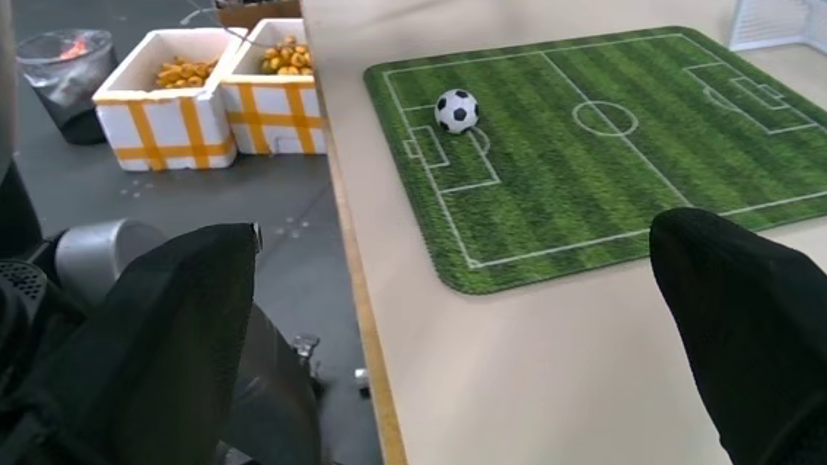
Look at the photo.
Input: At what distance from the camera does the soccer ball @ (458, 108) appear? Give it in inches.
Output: Approximately 11.8 inches
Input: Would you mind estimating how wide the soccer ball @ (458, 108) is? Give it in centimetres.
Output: Approximately 2.2 centimetres
